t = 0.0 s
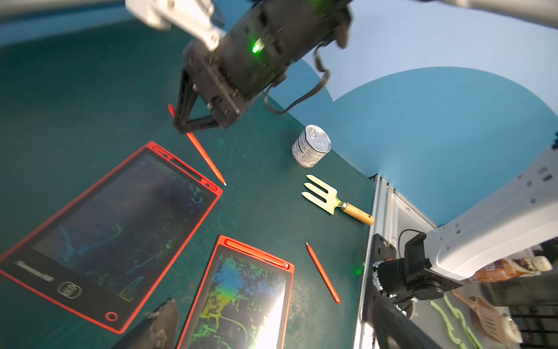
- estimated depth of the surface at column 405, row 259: 37 centimetres
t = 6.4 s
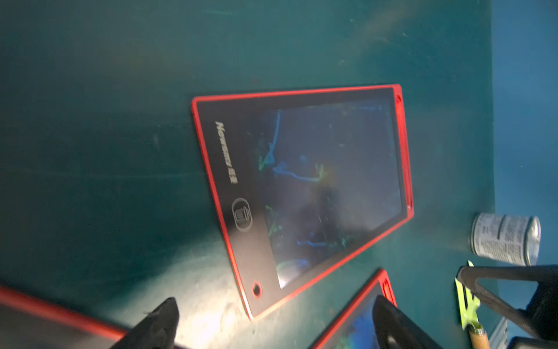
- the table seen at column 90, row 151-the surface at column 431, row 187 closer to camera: The table seen at column 90, row 151
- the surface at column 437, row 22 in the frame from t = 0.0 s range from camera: 37 centimetres
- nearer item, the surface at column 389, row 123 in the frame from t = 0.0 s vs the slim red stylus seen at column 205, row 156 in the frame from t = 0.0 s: The slim red stylus seen at column 205, row 156 in the frame from t = 0.0 s
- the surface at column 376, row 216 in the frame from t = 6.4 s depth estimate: 20 centimetres
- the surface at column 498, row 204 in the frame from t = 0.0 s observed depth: 26 centimetres
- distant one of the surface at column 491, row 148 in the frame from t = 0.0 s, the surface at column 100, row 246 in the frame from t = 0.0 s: The surface at column 491, row 148 in the frame from t = 0.0 s
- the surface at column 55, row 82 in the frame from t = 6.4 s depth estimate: 9 centimetres
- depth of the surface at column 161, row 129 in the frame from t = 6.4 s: 11 centimetres
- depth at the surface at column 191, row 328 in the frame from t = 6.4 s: 12 centimetres
